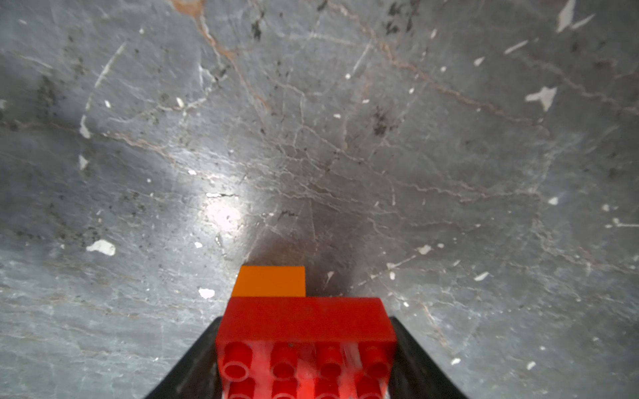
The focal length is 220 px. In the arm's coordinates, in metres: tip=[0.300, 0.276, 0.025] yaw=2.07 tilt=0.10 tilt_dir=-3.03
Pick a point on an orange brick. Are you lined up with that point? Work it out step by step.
Orange brick: at (270, 281)
Going straight down, the gripper lands at: (310, 327)
Offset right in the image: about -0.018 m
Offset up in the image: about 0.012 m
Image right, in the arm's axes = (cos(yaw), sin(yaw)) = (cos(2.07), sin(2.07)) = (-0.479, 0.878)
Image up, in the arm's axes = (-sin(yaw), cos(yaw)) = (-0.878, -0.479)
Move = offset right * image right + offset up * image up = -0.018 * (-0.479, 0.878) + 0.012 * (-0.878, -0.479) = (-0.002, -0.022) m
Goal = tip + move = (0.300, 0.276) + (-0.002, -0.022) = (0.298, 0.254) m
Length of the move = sqrt((-0.002)^2 + (-0.022)^2) = 0.022 m
Lined up (within 0.02 m)? 0.022 >= 0.02, so no
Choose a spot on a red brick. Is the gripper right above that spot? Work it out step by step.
Red brick: at (304, 321)
Going straight down, the gripper lands at: (310, 327)
Offset right in the image: about -0.003 m
Offset up in the image: about 0.012 m
Image right, in the arm's axes = (cos(yaw), sin(yaw)) = (cos(2.07), sin(2.07)) = (-0.479, 0.878)
Image up, in the arm's axes = (-sin(yaw), cos(yaw)) = (-0.878, -0.479)
Move = offset right * image right + offset up * image up = -0.003 * (-0.479, 0.878) + 0.012 * (-0.878, -0.479) = (-0.009, -0.008) m
Goal = tip + move = (0.300, 0.276) + (-0.009, -0.008) = (0.291, 0.268) m
Length of the move = sqrt((-0.009)^2 + (-0.008)^2) = 0.012 m
Lined up (within 0.02 m)? 0.012 < 0.02, so yes
